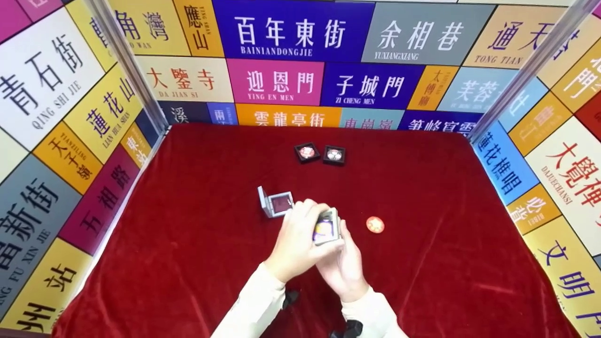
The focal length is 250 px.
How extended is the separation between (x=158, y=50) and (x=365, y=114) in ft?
2.348

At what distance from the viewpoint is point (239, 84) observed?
836 mm

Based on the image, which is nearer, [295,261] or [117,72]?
[295,261]

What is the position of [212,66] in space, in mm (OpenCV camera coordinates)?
(-263, -339, 789)

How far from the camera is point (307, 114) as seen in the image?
36.22 inches

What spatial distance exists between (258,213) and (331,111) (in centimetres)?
46.3

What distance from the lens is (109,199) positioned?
73.1 centimetres

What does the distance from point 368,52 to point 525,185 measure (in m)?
0.626

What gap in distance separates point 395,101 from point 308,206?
601mm

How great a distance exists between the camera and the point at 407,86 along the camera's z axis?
82.0 cm

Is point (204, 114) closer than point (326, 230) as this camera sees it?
No

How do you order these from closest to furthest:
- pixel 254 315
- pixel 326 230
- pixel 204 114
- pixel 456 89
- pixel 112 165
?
pixel 254 315, pixel 326 230, pixel 112 165, pixel 456 89, pixel 204 114

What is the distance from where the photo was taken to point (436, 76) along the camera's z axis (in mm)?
787

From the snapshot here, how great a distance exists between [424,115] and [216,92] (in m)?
0.758

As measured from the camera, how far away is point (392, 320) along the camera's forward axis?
17.68 inches

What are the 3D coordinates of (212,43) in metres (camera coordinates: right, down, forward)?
(-0.242, -0.379, 0.726)

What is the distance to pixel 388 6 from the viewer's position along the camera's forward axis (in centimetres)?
62.9

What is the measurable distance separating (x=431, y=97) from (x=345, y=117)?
0.969 ft

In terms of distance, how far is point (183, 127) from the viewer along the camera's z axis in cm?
93.5

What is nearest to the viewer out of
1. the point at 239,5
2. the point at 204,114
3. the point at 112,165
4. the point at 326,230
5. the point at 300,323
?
the point at 326,230

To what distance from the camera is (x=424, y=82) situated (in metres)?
0.805

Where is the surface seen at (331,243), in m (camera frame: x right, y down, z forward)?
(0.065, 0.125, 0.437)

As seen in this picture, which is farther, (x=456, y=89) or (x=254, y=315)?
(x=456, y=89)
